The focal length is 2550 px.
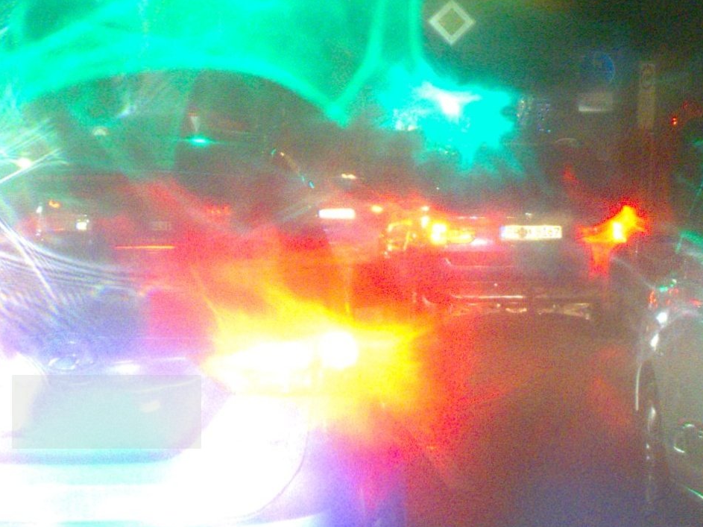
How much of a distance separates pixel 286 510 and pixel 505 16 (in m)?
37.7

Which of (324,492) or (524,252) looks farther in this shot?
(524,252)

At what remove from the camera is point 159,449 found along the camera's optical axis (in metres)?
6.11

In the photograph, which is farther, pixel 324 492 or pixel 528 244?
pixel 528 244

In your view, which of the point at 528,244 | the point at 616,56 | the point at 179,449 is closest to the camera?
the point at 179,449

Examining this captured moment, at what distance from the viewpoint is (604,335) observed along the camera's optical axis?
2124 centimetres

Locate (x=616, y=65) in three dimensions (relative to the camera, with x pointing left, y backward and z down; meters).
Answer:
(-4.09, -39.58, -3.05)

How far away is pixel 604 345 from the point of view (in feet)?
69.7

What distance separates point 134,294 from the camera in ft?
20.1

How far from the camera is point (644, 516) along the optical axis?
1126cm

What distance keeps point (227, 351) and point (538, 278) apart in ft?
49.7

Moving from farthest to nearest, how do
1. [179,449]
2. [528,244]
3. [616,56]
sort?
[616,56] → [528,244] → [179,449]

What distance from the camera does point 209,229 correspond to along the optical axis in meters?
6.26

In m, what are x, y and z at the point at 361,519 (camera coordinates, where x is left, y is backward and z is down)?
(-0.02, -6.19, 0.61)

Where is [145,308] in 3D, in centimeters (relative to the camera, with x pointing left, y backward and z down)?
(50, -616, 11)

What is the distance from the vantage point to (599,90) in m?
39.6

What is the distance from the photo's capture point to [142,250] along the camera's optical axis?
611 centimetres

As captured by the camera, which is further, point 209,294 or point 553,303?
point 553,303

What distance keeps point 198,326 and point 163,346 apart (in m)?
0.10

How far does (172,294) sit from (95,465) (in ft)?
1.46

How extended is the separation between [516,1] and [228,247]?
37.7m

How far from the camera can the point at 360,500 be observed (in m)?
6.17

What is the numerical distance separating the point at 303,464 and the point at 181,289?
1.67ft
